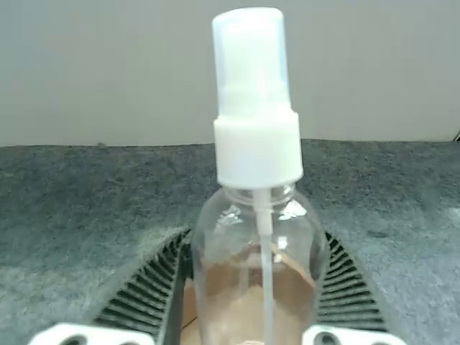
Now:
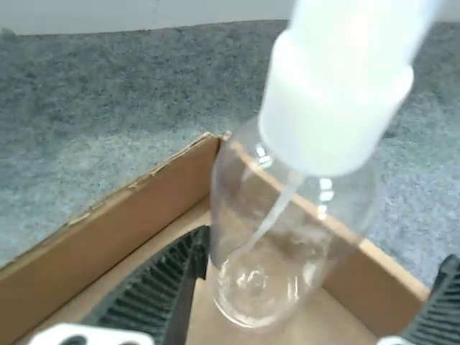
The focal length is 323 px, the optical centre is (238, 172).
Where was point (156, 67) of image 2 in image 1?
[207, 175]
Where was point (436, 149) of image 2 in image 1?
[420, 248]
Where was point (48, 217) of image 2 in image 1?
hidden
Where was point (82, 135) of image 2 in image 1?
[156, 226]
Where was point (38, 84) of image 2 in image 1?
[125, 186]
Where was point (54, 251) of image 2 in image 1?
hidden
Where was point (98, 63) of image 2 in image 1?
[166, 171]
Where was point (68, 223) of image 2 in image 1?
hidden
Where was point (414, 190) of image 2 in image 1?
[403, 282]
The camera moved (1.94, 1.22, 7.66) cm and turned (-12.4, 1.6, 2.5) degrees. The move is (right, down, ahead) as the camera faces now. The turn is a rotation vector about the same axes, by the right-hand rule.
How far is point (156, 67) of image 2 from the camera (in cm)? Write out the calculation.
Same point in image 1: (207, 175)
Lens distortion: small
Without the rotation = (207, 175) rotated by (12.4, -1.6, -2.5) degrees = (196, 106)
Disparity in x = 196 - 156 = 40 px
Pixels from centre = 196 - 238 = -42 px
Depth = (focal length * move right - pixels from centre * move ahead) / disparity = (323 * 1.94 - (-42) * 7.66) / 40 = (626.62 - (-321.72)) / 40 = 948.34 / 40 = 23.7 cm
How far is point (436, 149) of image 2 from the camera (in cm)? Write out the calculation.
Same point in image 1: (420, 248)
Lens distortion: small
Without the rotation = (420, 248) rotated by (12.4, -1.6, -2.5) degrees = (406, 169)
Disparity in x = 406 - 436 = -30 px
Pixels from centre = 406 - 238 = 168 px
Depth = (focal length * move right - pixels from centre * move ahead) / disparity = (323 * 1.94 - 168 * 7.66) / (-30) = (626.62 - 1286.88) / (-30) = -660.26 / (-30) = 22.0 cm
